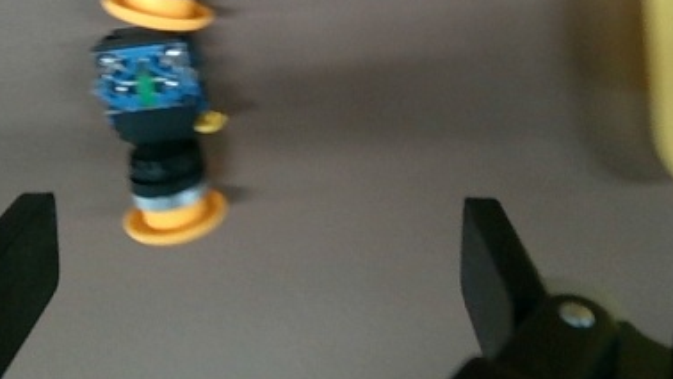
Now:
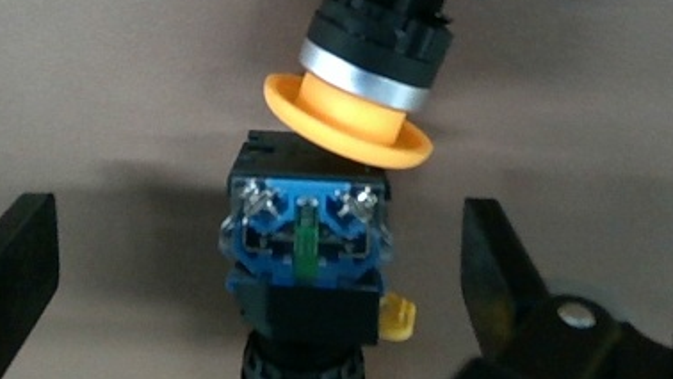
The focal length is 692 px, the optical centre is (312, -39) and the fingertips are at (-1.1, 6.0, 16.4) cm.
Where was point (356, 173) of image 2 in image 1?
[170, 38]
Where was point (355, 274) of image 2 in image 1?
[177, 97]
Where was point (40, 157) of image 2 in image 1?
out of view
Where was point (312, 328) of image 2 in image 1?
[158, 132]
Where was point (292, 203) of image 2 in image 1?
[134, 62]
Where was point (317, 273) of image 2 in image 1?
[154, 100]
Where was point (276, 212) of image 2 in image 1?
[125, 69]
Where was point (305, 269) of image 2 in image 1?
[146, 99]
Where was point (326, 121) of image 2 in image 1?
[145, 12]
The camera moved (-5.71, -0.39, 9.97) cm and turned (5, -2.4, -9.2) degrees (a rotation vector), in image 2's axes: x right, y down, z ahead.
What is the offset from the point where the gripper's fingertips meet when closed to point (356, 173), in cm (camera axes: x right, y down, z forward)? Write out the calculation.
Match in image 1: (170, 38)
Lens distortion: small
Corrected for the turn = (170, 38) rotated by (-5, 2.4, 9.2) degrees = (183, 77)
Parallax in x = 183 - 356 = -173 px
Pixels from centre = 183 - 312 = -129 px
Depth = (focal length * move right - pixels from centre * move ahead) / parallax = (692 * (-5.71) - (-129) * 9.97) / (-173) = (-3951.32 - (-1286.13)) / (-173) = -2665.19 / (-173) = 15.4 cm
Right of the camera = (x - centre x) * depth / focal length = (356 - 312) * 15.4 / 692 = 1.0 cm
Down from the camera = (y - centre y) * depth / focal length = (173 - (-39)) * 15.4 / 692 = 4.7 cm
From the fingertips = (right, down, depth) - fingertips = (1.0, 4.7, 15.4) - (-1.1, 6.0, 16.4) = (2.1, -1.3, -1.0) cm
Between the fingers? maybe
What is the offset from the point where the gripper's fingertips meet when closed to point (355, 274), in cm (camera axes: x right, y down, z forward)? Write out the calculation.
Match in image 1: (177, 97)
Lens distortion: small
Corrected for the turn = (177, 97) rotated by (-5, 2.4, 9.2) degrees = (179, 138)
Parallax in x = 179 - 355 = -176 px
Pixels from centre = 179 - 312 = -133 px
Depth = (focal length * move right - pixels from centre * move ahead) / parallax = (692 * (-5.71) - (-133) * 9.97) / (-176) = (-3951.32 - (-1326.01)) / (-176) = -2625.31 / (-176) = 14.9 cm
Right of the camera = (x - centre x) * depth / focal length = (355 - 312) * 14.9 / 692 = 0.9 cm
Down from the camera = (y - centre y) * depth / focal length = (274 - (-39)) * 14.9 / 692 = 6.7 cm
From the fingertips = (right, down, depth) - fingertips = (0.9, 6.7, 14.9) - (-1.1, 6.0, 16.4) = (2.0, 0.7, -1.5) cm
Between the fingers? yes
